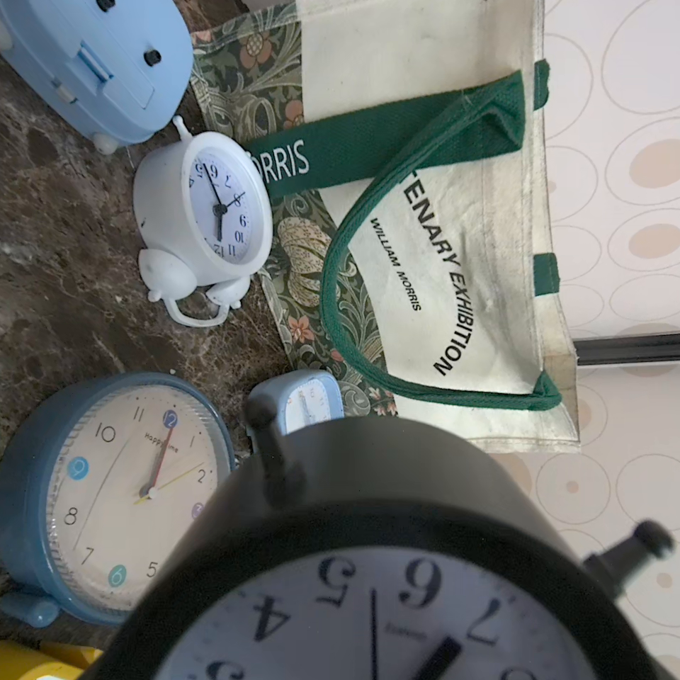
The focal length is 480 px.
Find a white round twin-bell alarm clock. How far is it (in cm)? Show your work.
Pixel: (202, 206)
Endpoints: (138, 226), (271, 214)
Span in the image = √((271 − 138)² + (226 − 214)²) = 134 px
Actual span ≈ 9.2 cm
Distance = focal length × actual span / span in the image = 480 × 9.2 / 134 = 33.0 cm
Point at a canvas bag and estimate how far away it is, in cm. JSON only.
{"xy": [377, 86], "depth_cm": 28.6}
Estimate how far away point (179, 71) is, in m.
0.28
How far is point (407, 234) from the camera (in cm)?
31.1
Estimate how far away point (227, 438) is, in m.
0.31
